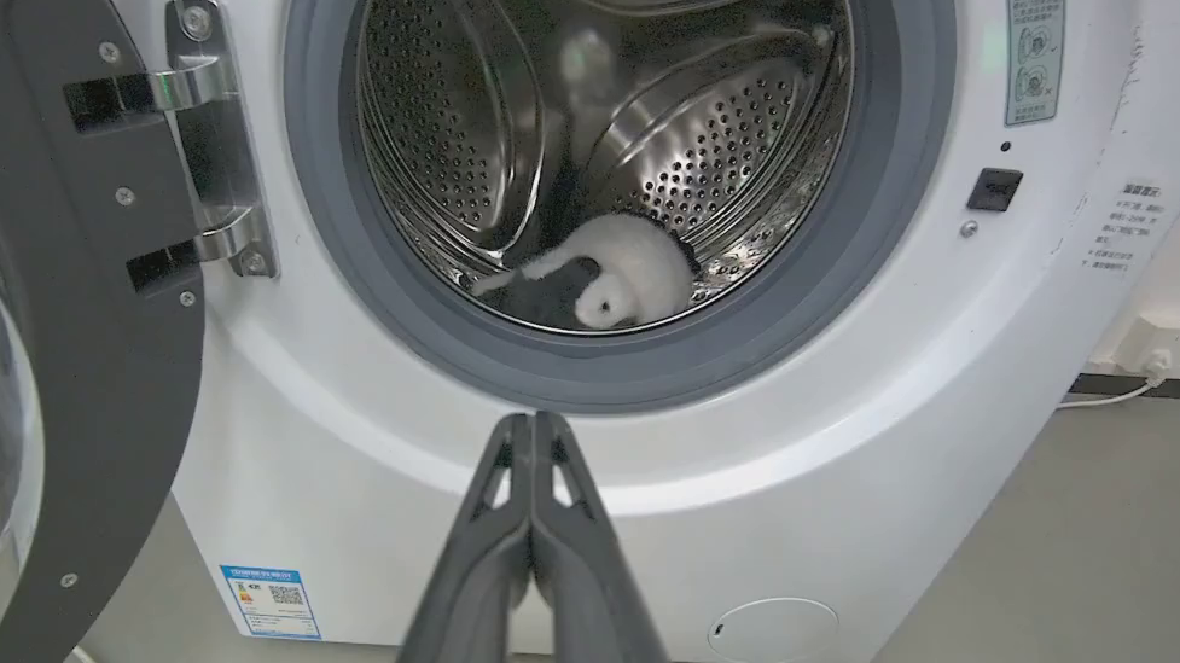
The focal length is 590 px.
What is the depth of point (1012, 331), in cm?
33.3
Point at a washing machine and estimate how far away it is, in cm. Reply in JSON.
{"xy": [161, 192], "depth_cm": 26.9}
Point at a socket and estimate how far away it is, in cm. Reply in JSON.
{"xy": [1160, 331], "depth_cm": 89.4}
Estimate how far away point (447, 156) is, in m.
0.660
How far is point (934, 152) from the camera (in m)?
0.297
